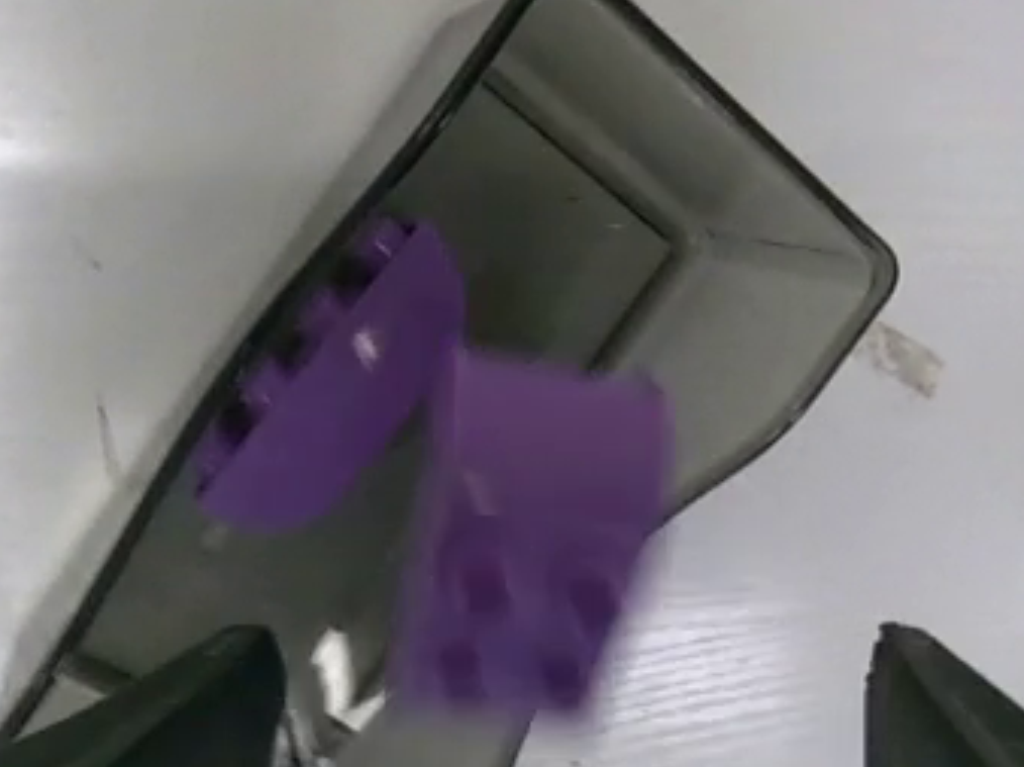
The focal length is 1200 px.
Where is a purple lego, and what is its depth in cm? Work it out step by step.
Location: (359, 362)
Opposite edges: (224, 522), (447, 250)
Size in pixels = √((447 − 224)² + (522 − 250)²) = 352 px
Physical size ≈ 6.0 cm
Depth = focal length × physical size ÷ size in pixels = 1200 × 6.0 ÷ 352 = 20.5 cm
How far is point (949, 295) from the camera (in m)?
0.281
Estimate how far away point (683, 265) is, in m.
0.255
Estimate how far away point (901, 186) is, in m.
0.268
